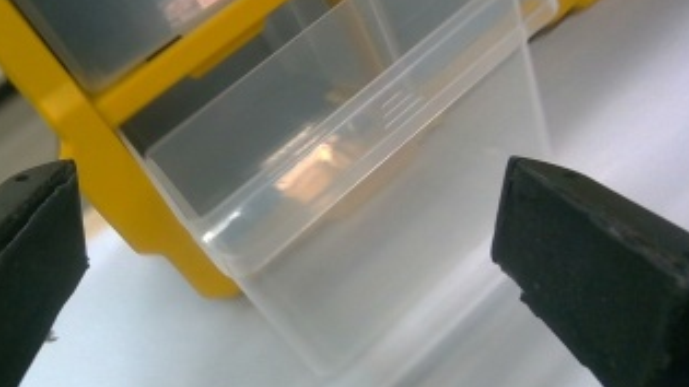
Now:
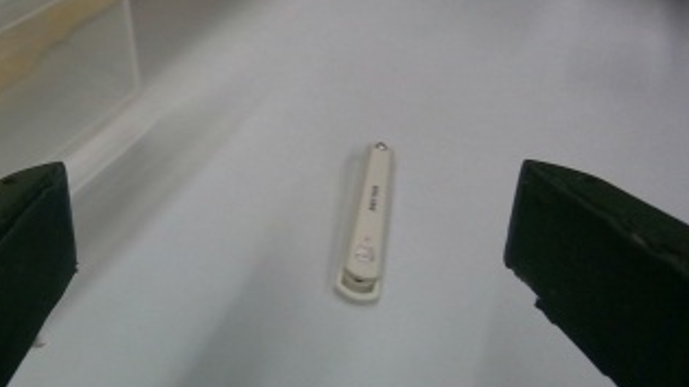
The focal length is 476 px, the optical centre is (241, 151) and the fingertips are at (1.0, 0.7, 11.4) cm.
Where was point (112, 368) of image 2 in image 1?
out of view
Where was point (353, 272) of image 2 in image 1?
out of view
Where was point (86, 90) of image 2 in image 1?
[479, 176]
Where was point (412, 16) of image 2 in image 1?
out of view
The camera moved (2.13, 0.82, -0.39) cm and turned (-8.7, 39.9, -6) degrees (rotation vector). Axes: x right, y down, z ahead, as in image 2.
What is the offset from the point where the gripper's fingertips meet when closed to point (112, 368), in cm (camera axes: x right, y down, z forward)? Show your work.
In image 1: out of view, so can't triangulate
Depth by eye ≈ 15.5 cm
Right of the camera = (x - centre x) · depth / focal length = (112 - 241) · 15.5 / 476 = -4.2 cm
Down from the camera = (y - centre y) · depth / focal length = (368 - 151) · 15.5 / 476 = 7.1 cm
Offset = (right, down, depth) - fingertips = (-4.2, 7.1, 15.5) - (1.0, 0.7, 11.4) = (-5.2, 6.4, 4.1) cm
Between the fingers? no
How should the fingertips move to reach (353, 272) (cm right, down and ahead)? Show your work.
In image 1: out of view, so can't triangulate
Depth by eye ≈ 17.2 cm
Right of the camera = (x - centre x) · depth / focal length = (353 - 241) · 17.2 / 476 = 4.0 cm
Down from the camera = (y - centre y) · depth / focal length = (272 - 151) · 17.2 / 476 = 4.4 cm
Offset = (right, down, depth) - fingertips = (4.0, 4.4, 17.2) - (1.0, 0.7, 11.4) = (3.0, 3.7, 5.8) cm
Between the fingers? no
